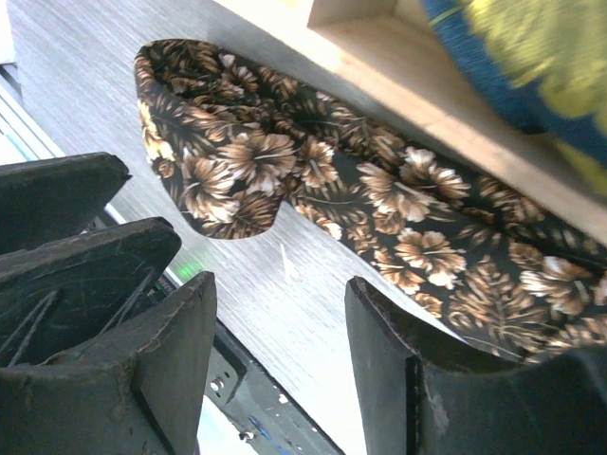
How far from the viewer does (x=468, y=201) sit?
137 millimetres

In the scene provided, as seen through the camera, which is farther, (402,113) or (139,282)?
(139,282)

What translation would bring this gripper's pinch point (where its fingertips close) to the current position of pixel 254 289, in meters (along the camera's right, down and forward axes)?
(-0.022, 0.019, 0.105)

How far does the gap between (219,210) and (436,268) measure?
0.082m

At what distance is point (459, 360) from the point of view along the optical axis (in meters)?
0.070

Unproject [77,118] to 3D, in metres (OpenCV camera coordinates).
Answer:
(-0.179, -0.086, 0.317)

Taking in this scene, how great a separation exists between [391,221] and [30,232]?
133 millimetres

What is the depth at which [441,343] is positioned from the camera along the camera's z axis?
83 mm

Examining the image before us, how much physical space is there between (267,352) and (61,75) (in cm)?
25.9

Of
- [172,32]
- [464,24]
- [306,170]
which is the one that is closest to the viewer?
[464,24]

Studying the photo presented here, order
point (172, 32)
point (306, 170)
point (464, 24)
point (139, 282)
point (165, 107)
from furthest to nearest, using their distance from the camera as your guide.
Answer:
1. point (172, 32)
2. point (306, 170)
3. point (165, 107)
4. point (139, 282)
5. point (464, 24)

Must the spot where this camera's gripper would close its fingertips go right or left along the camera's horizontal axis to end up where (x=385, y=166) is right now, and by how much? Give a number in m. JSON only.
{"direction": "right", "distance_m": 0.039}

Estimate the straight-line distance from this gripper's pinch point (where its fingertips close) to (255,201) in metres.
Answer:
0.031

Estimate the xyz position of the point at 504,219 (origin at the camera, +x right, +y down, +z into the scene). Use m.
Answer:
(0.063, -0.003, 0.131)

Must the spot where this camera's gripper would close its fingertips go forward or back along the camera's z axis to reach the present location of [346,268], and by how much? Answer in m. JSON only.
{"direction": "forward", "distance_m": 0.047}

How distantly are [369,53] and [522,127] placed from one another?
0.039 meters

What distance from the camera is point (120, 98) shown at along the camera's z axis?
0.863 feet

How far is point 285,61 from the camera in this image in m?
0.169

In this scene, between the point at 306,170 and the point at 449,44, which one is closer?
the point at 449,44

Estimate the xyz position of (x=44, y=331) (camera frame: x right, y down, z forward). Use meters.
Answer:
(-0.070, 0.028, 0.107)

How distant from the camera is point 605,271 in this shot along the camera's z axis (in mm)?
118

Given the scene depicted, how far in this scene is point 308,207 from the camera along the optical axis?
18.3 cm

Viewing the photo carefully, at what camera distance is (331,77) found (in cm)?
15.8

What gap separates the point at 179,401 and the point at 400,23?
0.123 metres

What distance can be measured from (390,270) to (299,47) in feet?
0.315

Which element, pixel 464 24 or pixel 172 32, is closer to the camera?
pixel 464 24

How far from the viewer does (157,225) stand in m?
0.119
